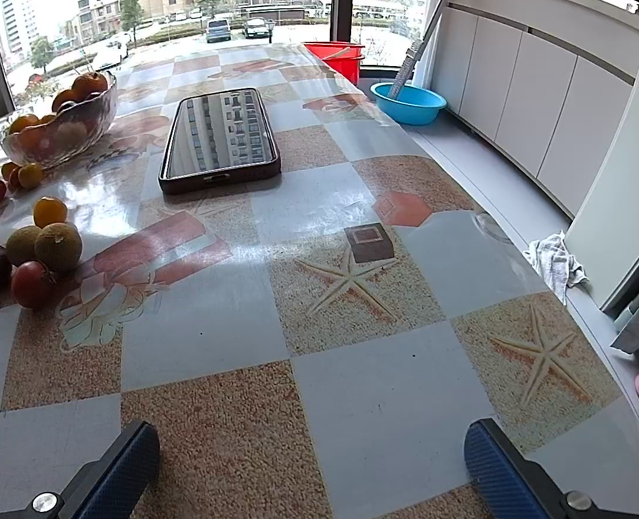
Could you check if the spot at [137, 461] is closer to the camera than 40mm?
No.
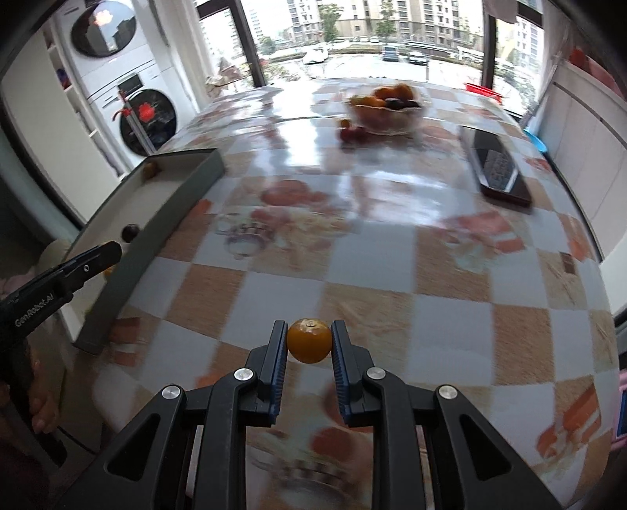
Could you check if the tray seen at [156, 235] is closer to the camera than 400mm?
Yes.
